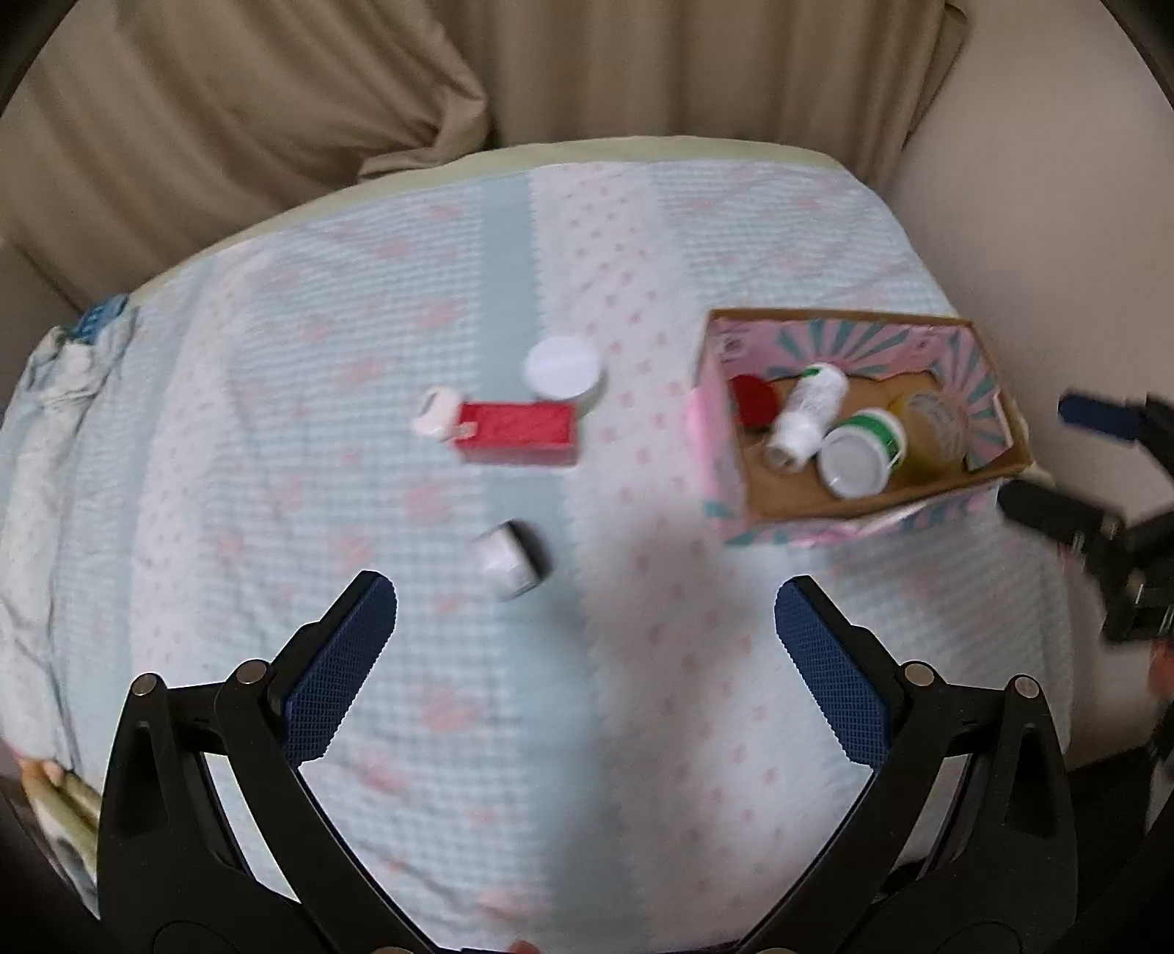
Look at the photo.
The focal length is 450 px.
So how long's the red box near x=491, y=432?
Answer:
102 millimeters.
Depth estimate for the cardboard box near x=890, y=356, please.
Answer:
368 millimeters.
Could you tell me whether the red box near x=491, y=432 would fit into a gap 90 millimeters wide?
Answer:
Yes.
What depth does the camera see the red box near x=491, y=432 at?
Answer:
366 millimeters.
If you measured straight from the white bottle near x=808, y=415 to the red box near x=491, y=432 with a ruler, what would you get?
Answer:
265 millimeters.
